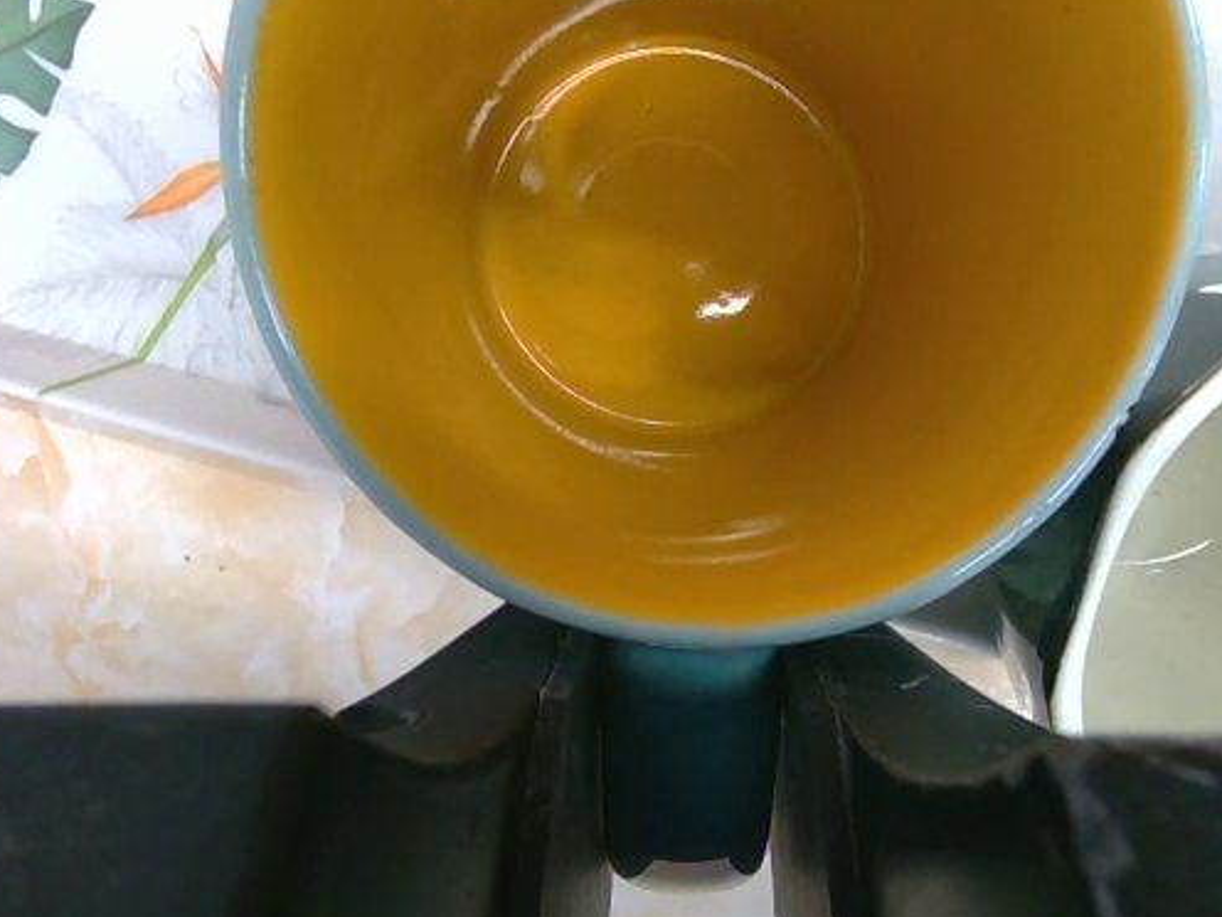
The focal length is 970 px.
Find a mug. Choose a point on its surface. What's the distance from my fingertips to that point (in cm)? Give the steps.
Where the fingertips would meet: at (691, 544), depth ~ 14.9 cm
Mug: at (713, 195), depth ~ 15.0 cm
Forward = object depth - fingertip depth = 15.0 - 14.9 = 0.1 cm
Right of the fingertips ~ 0.3 cm
Down from the fingertips ~ -5.4 cm
Total distance = sqrt(forward**2 + right**2 + down**2) = sqrt(0.1**2 + 0.3**2 + (-5.4)**2) = 5.4 cm
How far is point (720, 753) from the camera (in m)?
0.11
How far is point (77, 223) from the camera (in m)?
0.22
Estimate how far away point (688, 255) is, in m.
0.15
